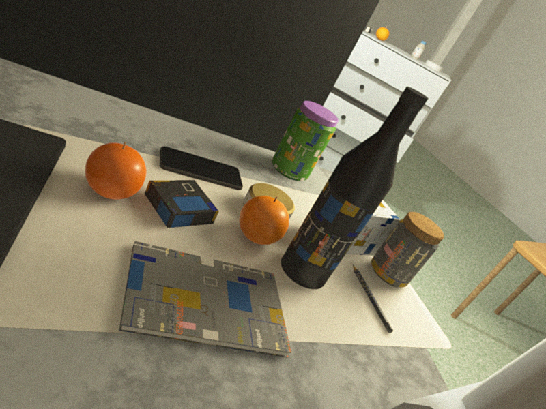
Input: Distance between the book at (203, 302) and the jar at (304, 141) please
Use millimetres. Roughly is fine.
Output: As the crow flies, the book at (203, 302) to the jar at (304, 141) is 450 millimetres.
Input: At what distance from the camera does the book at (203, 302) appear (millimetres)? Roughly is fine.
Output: From where the picture was taken, the book at (203, 302) is about 505 millimetres away.
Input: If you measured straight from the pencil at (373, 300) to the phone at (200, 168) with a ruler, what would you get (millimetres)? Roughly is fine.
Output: The distance separating the pencil at (373, 300) and the phone at (200, 168) is roughly 364 millimetres.
